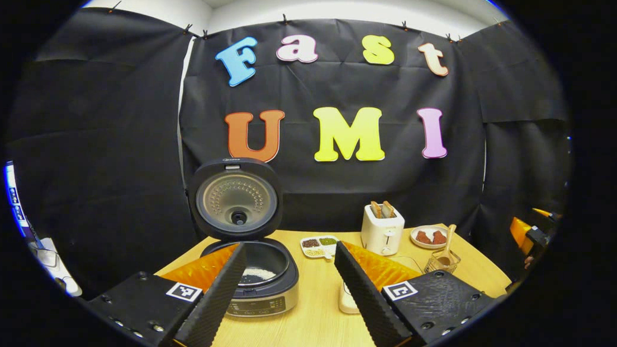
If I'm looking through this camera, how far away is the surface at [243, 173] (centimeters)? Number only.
37.7

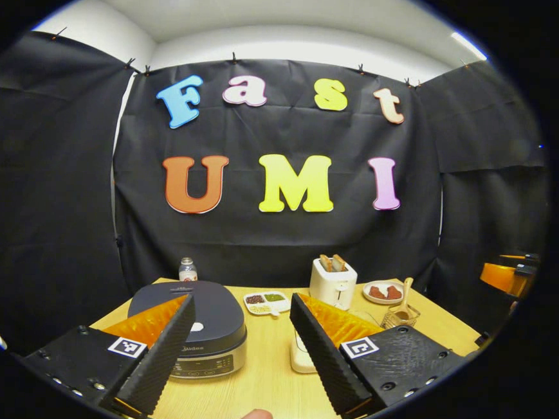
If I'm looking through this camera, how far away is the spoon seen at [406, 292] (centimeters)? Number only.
41.4

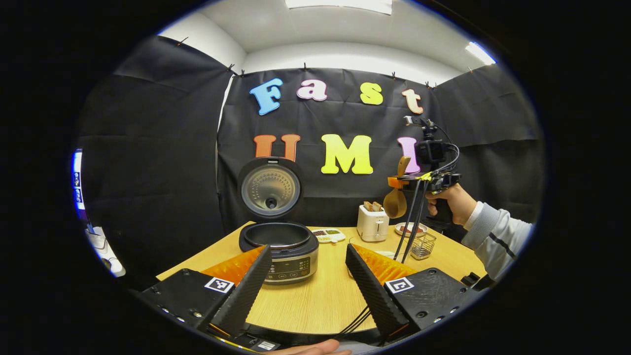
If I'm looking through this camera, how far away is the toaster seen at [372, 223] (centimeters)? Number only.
63.6

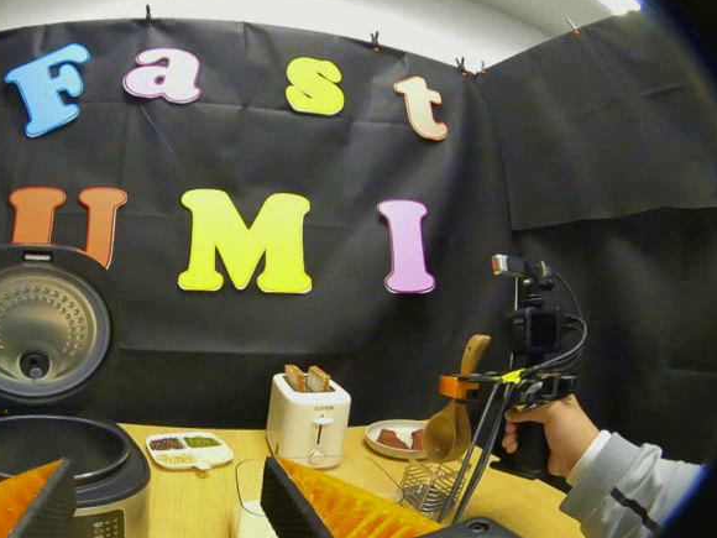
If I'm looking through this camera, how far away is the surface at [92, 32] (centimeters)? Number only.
79.6

